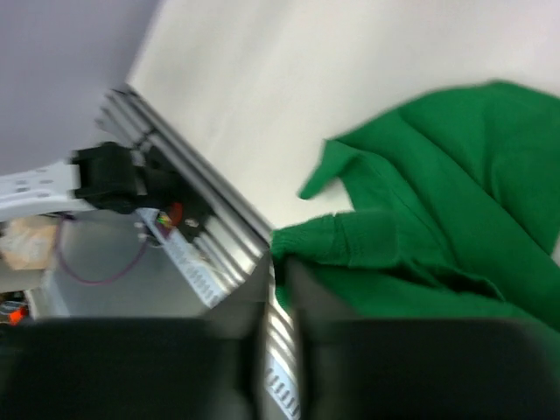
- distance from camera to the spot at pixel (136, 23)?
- The depth of the spot at pixel (136, 23) is 26.0 inches.
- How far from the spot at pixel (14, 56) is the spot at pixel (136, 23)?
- The real-world distance between the spot at pixel (136, 23) and the spot at pixel (14, 56) is approximately 8.5 inches.
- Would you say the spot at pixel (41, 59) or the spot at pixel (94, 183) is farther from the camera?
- Of the spot at pixel (41, 59) and the spot at pixel (94, 183), the one farther from the camera is the spot at pixel (41, 59).
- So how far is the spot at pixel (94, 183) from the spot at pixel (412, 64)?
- The estimated distance from the spot at pixel (412, 64) to the spot at pixel (94, 183) is 15.9 inches.
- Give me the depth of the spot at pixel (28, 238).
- The spot at pixel (28, 238) lies at roughly 31.0 inches from the camera.
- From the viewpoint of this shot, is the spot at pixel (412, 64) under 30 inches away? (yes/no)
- yes
